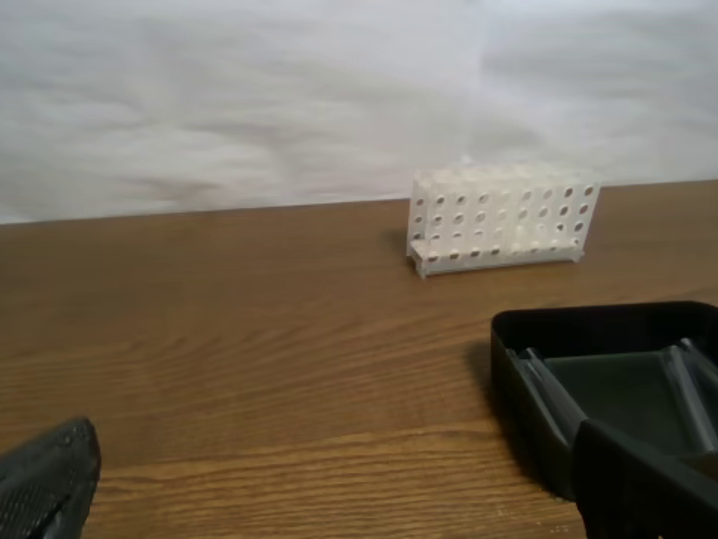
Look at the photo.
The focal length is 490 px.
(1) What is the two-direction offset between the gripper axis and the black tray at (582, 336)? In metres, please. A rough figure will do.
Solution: right 0.18 / down 0.14
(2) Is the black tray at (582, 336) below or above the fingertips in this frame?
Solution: above
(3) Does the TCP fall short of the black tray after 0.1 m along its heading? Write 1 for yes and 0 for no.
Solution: 1
